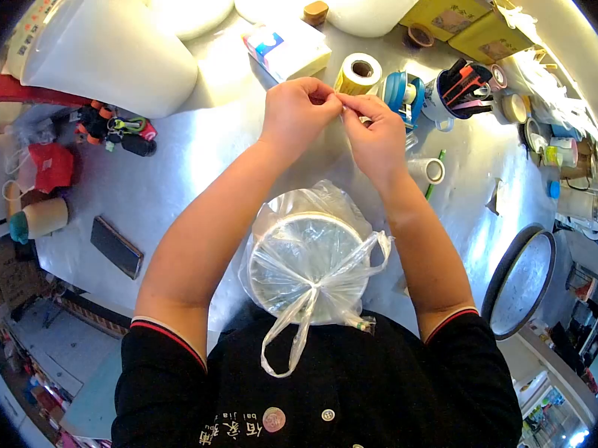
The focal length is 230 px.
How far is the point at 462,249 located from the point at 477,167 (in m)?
0.195

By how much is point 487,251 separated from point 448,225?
161 mm

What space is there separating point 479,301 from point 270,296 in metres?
0.579

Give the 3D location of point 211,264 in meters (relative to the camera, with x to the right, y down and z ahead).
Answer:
(-0.087, 0.040, 0.215)

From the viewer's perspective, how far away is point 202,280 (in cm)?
20.9

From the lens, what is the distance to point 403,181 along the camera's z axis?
0.776ft

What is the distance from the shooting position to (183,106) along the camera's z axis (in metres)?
0.351

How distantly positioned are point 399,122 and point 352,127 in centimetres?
5.5

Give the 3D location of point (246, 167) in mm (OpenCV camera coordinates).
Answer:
(-53, -57, 224)

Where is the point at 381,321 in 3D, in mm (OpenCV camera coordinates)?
(173, 204, 429)

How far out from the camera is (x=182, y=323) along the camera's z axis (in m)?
0.188

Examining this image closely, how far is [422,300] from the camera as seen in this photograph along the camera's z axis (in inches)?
10.53

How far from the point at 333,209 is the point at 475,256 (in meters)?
0.424

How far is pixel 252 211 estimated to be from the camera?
0.229m

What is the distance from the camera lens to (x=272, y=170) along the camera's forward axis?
22.7 centimetres

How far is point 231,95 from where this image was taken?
34.8 cm

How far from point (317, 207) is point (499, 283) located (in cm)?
60.0

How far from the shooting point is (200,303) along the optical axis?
213 mm
